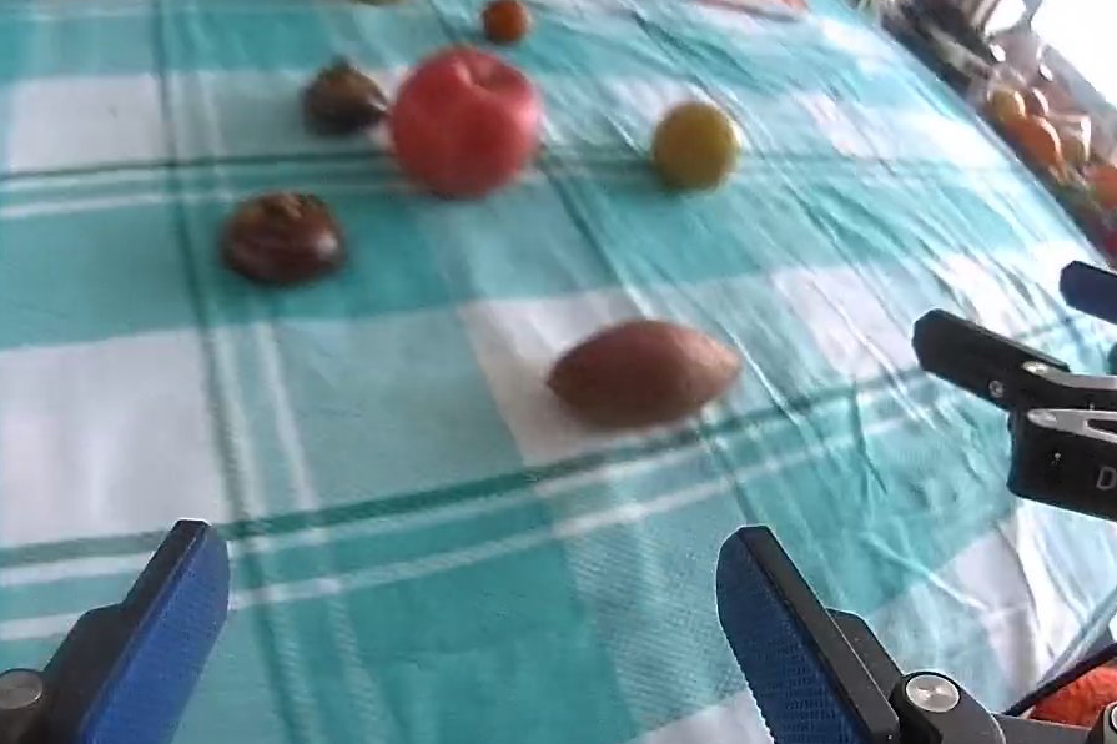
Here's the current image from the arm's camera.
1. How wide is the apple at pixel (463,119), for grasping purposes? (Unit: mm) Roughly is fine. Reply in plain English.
It's about 65 millimetres across.
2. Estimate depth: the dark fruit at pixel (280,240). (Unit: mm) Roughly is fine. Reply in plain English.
The depth is 274 millimetres.
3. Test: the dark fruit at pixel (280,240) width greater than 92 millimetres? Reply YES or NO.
NO
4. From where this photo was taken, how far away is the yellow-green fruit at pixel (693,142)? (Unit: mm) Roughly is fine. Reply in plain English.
Maybe 384 millimetres.
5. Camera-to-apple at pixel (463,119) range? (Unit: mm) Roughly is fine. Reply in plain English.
Its depth is about 313 millimetres.
